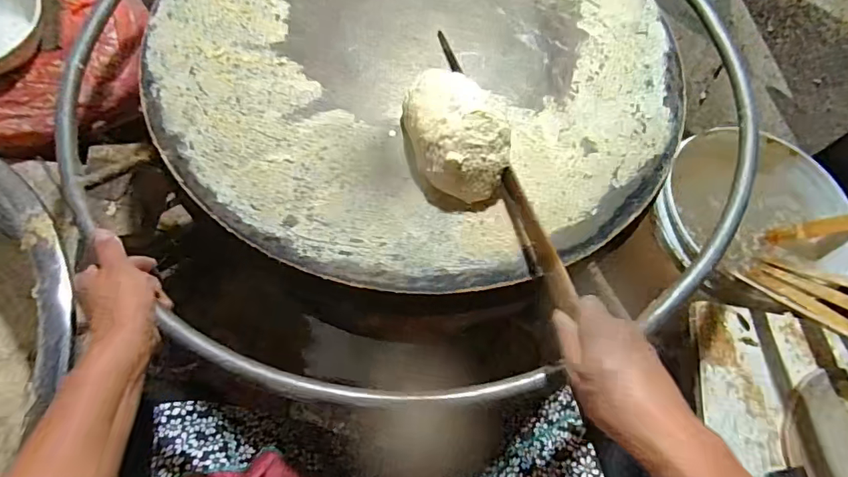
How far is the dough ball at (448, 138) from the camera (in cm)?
48.0
